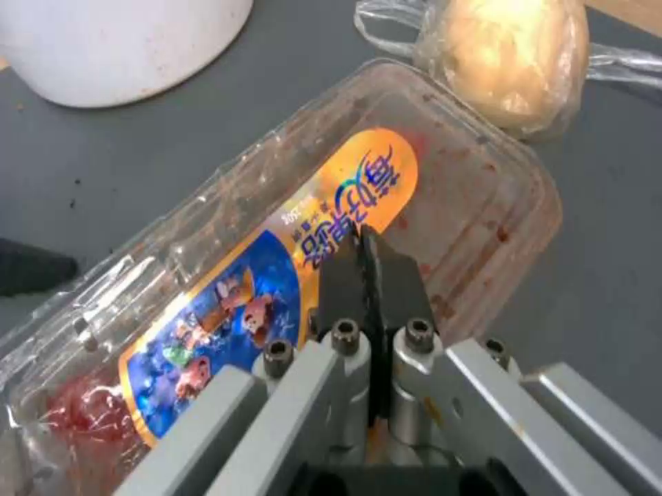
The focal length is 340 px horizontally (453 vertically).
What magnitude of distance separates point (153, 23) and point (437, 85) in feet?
0.573

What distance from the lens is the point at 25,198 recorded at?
20.6 centimetres

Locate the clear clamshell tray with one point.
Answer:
[276, 242]

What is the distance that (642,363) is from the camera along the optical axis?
0.429ft

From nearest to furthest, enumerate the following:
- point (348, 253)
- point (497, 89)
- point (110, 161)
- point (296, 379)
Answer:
point (296, 379), point (348, 253), point (497, 89), point (110, 161)

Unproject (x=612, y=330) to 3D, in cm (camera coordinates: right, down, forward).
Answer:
(11.5, 2.6, 13.7)

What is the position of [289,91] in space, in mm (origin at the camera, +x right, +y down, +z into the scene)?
(-28, -77, 222)

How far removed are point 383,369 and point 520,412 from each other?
4.1cm

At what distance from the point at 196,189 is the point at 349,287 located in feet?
0.393

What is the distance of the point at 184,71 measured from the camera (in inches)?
9.21

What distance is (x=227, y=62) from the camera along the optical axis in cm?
24.4

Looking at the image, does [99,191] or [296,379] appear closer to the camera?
[296,379]

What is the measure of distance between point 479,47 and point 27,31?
25.7 centimetres

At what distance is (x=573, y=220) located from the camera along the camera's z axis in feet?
0.526

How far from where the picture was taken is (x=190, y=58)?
23.2 centimetres

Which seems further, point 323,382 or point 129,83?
point 129,83

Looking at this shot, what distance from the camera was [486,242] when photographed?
152mm

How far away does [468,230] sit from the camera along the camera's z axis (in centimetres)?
15.3
